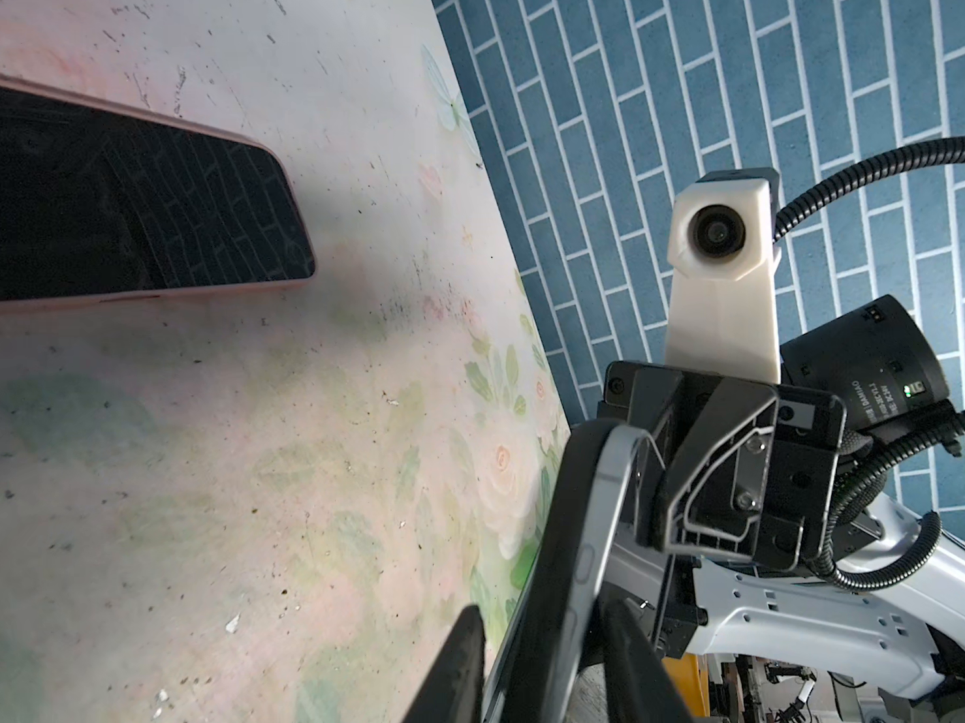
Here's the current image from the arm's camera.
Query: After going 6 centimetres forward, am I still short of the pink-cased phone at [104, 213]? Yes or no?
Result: yes
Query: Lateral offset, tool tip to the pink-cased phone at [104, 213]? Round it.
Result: 0.17 metres to the left
